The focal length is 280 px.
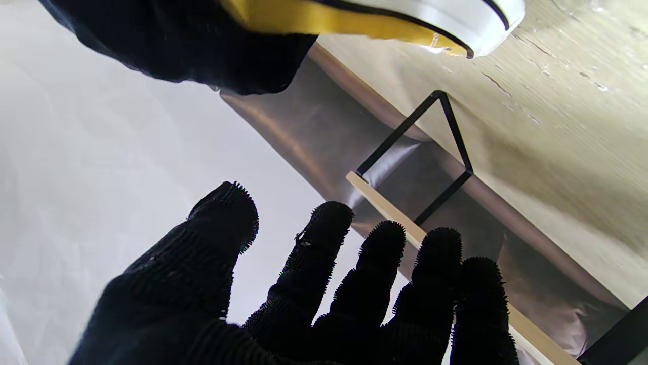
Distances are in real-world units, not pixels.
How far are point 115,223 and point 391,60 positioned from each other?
2.154 feet

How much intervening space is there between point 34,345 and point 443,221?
90.9 cm

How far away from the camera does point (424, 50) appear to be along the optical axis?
0.321 metres

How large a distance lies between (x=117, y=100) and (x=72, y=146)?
5.91 inches

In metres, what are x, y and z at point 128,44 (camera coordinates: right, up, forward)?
(-0.054, 0.043, 0.079)

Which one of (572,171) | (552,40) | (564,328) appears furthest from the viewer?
(564,328)

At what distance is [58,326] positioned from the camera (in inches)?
23.82

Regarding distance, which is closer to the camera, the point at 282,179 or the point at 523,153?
the point at 523,153

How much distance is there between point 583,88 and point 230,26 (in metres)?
0.258

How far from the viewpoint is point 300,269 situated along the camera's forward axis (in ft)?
0.364

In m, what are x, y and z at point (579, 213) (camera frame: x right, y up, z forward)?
(0.320, -0.023, 0.332)

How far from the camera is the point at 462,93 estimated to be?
12.95 inches

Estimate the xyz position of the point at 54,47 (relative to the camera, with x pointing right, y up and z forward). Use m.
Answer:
(-0.643, 0.359, 0.667)

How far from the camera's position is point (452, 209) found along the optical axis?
489mm

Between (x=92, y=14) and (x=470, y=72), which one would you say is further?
(x=470, y=72)

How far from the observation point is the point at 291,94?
59.9 cm

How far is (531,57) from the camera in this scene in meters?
0.218

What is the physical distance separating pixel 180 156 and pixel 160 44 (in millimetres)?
603

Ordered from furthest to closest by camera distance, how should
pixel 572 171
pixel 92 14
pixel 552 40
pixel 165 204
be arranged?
pixel 165 204 → pixel 572 171 → pixel 552 40 → pixel 92 14

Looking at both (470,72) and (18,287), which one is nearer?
(470,72)

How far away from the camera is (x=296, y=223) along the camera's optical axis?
0.555m

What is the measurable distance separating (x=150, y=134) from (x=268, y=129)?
0.280 metres

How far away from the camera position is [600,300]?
0.426 meters
